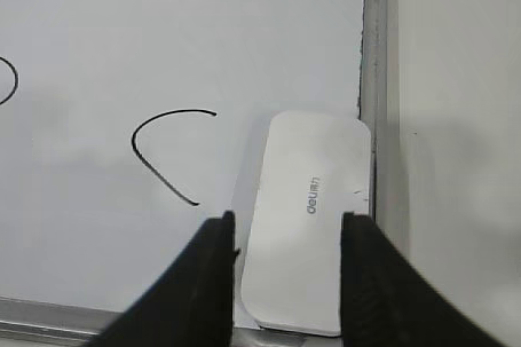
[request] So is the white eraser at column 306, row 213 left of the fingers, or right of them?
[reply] Right
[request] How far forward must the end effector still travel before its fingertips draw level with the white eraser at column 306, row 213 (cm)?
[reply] Around 15.4cm
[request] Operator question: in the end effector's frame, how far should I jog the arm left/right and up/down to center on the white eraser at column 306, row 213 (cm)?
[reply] Right: 1.3cm / down: 8.8cm
